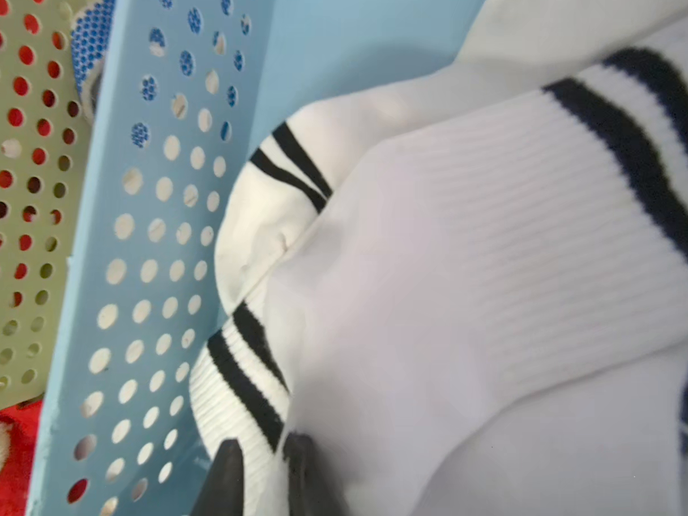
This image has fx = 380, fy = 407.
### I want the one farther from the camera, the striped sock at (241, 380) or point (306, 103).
point (306, 103)

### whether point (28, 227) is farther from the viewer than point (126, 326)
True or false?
true

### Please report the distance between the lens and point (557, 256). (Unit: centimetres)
10.8 centimetres

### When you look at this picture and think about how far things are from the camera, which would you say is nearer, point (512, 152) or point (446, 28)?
point (512, 152)

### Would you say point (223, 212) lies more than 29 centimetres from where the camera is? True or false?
false

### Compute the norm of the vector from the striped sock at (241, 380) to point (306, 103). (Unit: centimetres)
11.7 centimetres

